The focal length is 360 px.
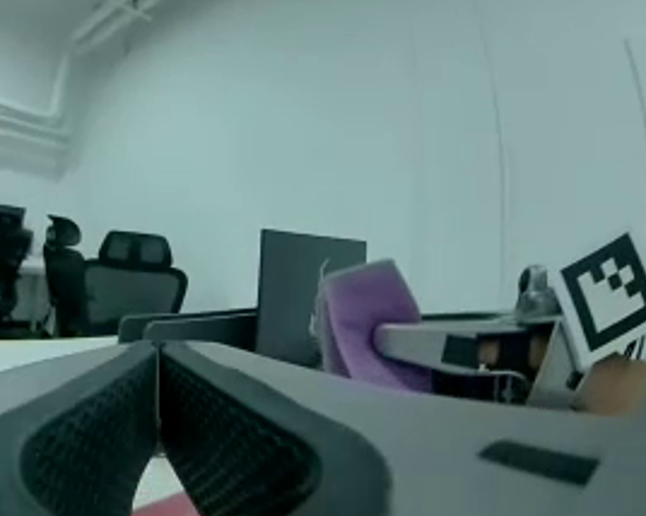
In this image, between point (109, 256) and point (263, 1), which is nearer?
point (109, 256)

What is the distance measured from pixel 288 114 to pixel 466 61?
2.752 feet

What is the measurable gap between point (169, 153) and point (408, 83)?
1.516m

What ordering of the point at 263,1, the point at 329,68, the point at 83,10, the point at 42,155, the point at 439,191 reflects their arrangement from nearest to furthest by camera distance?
the point at 439,191, the point at 329,68, the point at 263,1, the point at 83,10, the point at 42,155

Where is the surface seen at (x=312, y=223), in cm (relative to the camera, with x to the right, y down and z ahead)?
(-4.5, -15.5, 170.8)

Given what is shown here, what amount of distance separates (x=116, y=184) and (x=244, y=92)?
1348 millimetres

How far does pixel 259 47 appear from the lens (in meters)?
1.834

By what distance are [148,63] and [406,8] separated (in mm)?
1974

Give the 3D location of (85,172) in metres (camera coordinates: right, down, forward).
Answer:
(-2.060, -0.707, 2.693)

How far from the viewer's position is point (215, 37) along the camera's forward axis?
78.46 inches

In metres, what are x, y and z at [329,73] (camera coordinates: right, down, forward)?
(0.077, -0.851, 1.649)

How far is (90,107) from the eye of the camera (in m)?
2.734

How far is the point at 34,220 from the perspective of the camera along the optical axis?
2762 mm

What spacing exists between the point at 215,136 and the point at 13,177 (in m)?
2.307

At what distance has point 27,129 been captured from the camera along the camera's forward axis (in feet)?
8.102

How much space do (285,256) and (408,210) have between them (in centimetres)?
78.5

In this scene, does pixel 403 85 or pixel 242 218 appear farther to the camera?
pixel 242 218

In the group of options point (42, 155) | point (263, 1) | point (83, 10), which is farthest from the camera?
point (42, 155)

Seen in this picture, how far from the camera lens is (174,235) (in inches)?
83.64

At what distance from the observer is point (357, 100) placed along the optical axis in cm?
159.0

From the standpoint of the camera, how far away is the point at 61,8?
224.0cm

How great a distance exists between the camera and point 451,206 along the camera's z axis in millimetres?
1431

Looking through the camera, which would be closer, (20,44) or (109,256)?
(109,256)
